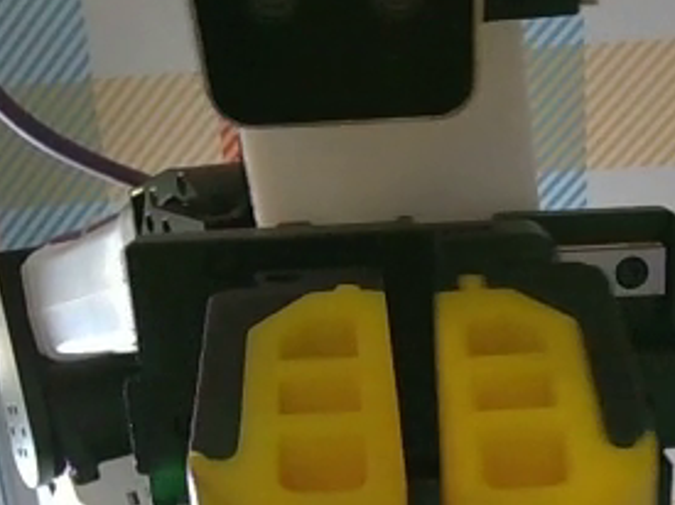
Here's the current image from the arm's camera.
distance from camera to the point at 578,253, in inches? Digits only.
6.7
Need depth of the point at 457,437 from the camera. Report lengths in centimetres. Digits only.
11.4
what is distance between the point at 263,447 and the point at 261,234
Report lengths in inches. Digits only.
2.3
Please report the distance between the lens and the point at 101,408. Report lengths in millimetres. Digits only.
503
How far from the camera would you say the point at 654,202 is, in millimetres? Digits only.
692
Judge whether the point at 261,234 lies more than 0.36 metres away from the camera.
No.
